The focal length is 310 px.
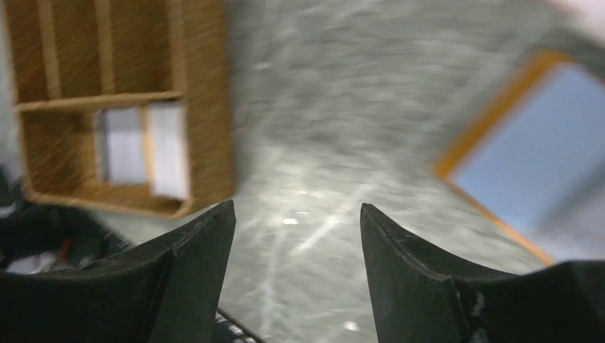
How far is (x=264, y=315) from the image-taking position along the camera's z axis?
0.31 m

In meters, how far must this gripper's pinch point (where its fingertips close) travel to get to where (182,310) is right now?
0.07

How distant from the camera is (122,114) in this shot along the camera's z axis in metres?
0.35

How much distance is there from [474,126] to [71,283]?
0.758 feet

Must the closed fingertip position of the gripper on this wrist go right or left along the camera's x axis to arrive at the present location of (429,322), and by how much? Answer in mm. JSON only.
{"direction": "right", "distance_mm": 31}

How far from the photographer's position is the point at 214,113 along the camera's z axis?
0.919 feet

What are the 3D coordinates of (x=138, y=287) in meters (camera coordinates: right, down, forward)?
(-0.036, 0.025, 0.065)

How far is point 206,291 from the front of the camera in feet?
0.36

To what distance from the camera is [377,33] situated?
9.20 inches

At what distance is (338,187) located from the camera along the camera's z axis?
0.26 meters

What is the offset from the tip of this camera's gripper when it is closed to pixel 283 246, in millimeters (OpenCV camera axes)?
(-17, 53, 143)

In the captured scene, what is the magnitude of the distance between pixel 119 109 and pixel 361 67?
28.4cm

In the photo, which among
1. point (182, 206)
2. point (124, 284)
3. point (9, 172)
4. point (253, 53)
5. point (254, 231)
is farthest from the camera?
point (9, 172)

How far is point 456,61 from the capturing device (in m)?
0.21

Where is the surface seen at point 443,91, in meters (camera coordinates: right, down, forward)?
(0.097, -0.056, 0.220)

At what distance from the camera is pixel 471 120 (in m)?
0.21

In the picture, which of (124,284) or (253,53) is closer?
(124,284)

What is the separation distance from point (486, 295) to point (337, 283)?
9.59 inches

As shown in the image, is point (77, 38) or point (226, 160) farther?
point (77, 38)

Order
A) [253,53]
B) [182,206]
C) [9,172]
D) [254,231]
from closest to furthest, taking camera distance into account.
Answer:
[182,206] < [253,53] < [254,231] < [9,172]

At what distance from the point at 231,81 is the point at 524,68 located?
23.3 cm

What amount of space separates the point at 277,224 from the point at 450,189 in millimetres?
153

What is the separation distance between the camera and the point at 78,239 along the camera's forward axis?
16.37 inches

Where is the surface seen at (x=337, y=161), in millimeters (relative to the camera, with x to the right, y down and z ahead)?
(25, -7, 260)

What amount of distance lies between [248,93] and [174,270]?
0.23m

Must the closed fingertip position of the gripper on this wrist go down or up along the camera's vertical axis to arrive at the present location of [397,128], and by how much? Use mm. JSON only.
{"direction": "up", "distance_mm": 51}

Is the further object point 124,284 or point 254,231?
point 254,231
